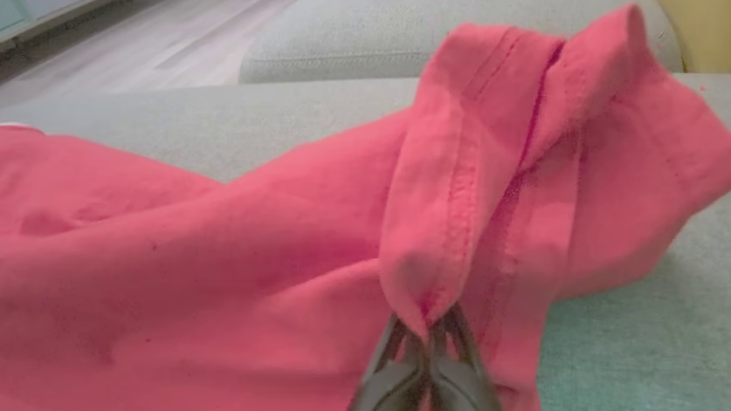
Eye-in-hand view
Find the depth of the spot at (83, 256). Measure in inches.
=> Approximately 5 inches.
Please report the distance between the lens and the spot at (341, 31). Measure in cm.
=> 57 centimeters.
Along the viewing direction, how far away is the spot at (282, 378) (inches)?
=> 5 inches, roughly.
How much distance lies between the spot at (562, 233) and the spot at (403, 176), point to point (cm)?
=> Roughly 5 centimeters.
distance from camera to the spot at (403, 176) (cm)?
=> The camera is 9 centimeters from the spot at (403, 176).
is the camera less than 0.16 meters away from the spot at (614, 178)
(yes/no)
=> yes
